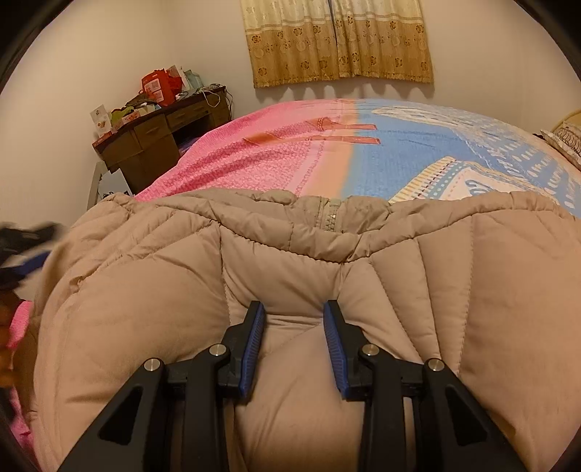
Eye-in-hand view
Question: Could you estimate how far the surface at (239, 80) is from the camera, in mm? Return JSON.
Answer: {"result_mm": 1519}

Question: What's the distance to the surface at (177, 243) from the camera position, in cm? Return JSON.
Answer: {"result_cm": 12.7}

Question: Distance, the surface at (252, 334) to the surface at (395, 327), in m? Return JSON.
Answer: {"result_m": 0.063}

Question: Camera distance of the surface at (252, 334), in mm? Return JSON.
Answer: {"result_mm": 89}

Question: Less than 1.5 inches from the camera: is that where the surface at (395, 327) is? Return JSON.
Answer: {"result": false}

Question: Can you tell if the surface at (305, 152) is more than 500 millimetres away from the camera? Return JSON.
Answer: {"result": false}

